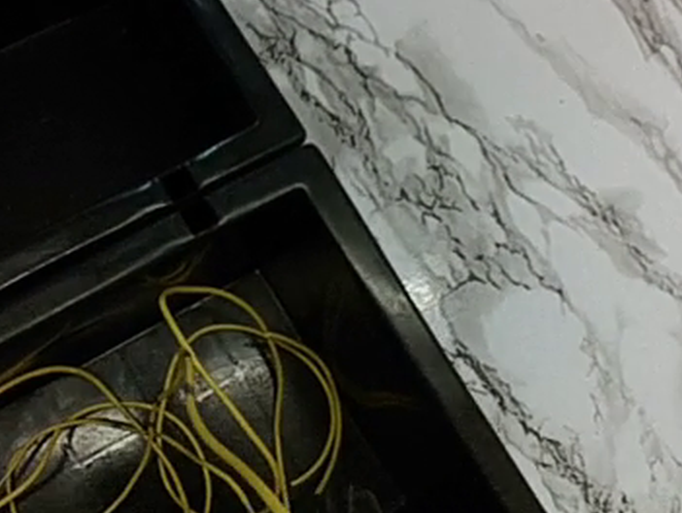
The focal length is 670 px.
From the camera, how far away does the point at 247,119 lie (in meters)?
0.17

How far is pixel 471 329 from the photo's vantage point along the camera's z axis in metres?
0.25

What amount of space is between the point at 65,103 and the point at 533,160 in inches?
7.48

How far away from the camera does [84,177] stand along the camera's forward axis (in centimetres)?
22.2

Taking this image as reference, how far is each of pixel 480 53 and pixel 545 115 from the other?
0.130 ft

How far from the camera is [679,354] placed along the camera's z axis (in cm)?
27.1

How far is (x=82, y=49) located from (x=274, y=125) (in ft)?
0.38

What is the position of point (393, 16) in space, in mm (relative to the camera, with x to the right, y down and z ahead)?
(23, -103, 275)

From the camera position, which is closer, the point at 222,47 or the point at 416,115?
the point at 222,47

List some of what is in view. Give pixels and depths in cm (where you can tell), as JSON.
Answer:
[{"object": "tray", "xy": [496, 469], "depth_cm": 15.5}, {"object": "yellow cable", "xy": [119, 496]}]

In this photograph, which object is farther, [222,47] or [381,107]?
[381,107]

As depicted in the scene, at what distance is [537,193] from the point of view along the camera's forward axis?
271 mm

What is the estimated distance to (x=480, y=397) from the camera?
24.4cm

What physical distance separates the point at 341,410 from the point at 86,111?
140 millimetres

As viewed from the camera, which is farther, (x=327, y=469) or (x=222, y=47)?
(x=327, y=469)

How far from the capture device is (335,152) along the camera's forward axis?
253 mm

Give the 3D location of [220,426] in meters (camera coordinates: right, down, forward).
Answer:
(-0.039, 0.056, 0.214)

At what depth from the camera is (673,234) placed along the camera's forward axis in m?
0.29
